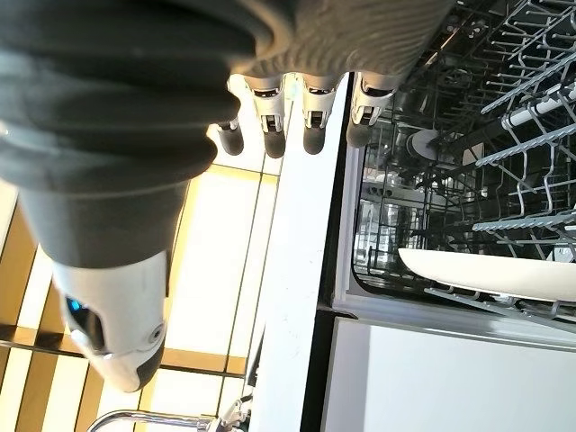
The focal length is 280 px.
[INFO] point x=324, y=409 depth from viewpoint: 26 cm
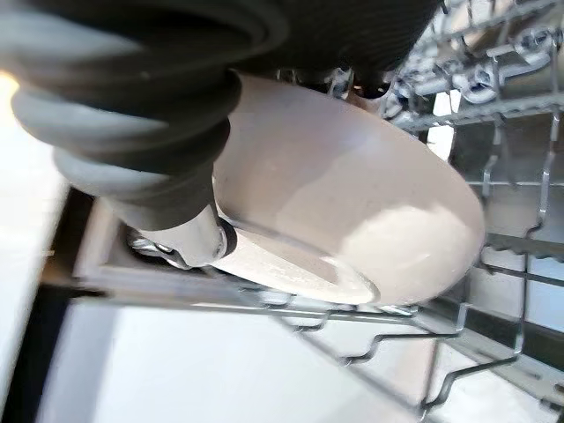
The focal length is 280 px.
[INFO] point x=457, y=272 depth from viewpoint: 12 cm
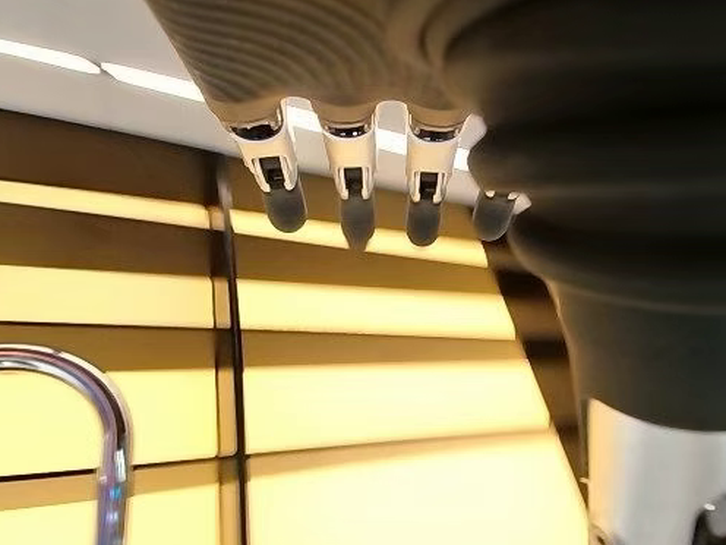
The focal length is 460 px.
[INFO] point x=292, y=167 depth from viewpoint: 15 cm
